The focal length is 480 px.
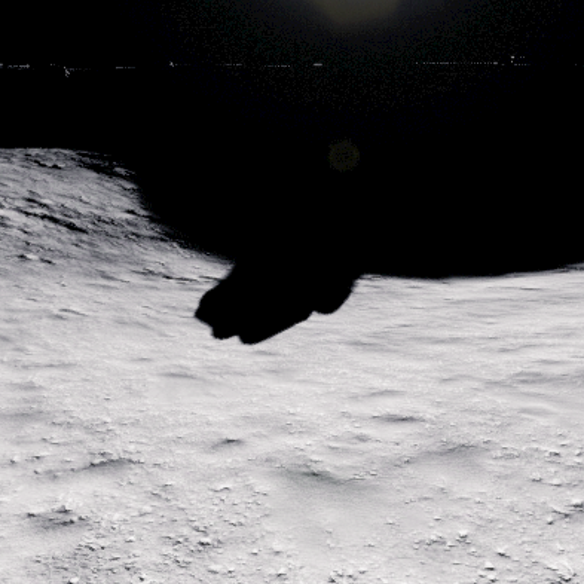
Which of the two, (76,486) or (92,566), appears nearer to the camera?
(92,566)

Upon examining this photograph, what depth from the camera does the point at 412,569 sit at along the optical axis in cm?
395

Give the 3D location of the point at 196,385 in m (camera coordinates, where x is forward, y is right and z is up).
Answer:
(8.59, -1.57, -1.54)

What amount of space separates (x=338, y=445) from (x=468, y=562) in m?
2.39

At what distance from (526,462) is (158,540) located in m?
3.96

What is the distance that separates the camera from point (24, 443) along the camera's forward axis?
643 centimetres

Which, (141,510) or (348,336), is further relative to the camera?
(348,336)

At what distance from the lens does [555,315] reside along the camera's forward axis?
12.5 metres

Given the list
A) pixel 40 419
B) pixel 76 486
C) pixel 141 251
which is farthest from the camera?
pixel 141 251

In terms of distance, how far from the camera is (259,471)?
5590 mm

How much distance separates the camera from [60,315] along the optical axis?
12.4 meters

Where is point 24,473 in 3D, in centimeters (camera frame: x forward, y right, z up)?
(567, -281, -188)

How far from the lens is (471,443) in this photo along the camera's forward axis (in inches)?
239

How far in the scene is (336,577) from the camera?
3.91 meters

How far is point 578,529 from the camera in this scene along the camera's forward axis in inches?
171

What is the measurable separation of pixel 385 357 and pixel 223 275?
988 cm

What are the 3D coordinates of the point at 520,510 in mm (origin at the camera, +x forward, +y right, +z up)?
(4669, 2220, -2077)

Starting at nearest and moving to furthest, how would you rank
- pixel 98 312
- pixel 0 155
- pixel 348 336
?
pixel 348 336, pixel 98 312, pixel 0 155

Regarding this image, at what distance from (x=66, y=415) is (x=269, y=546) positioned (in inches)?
167

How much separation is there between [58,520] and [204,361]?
5182 millimetres

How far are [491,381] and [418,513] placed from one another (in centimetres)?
433

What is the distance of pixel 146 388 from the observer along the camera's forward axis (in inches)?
330
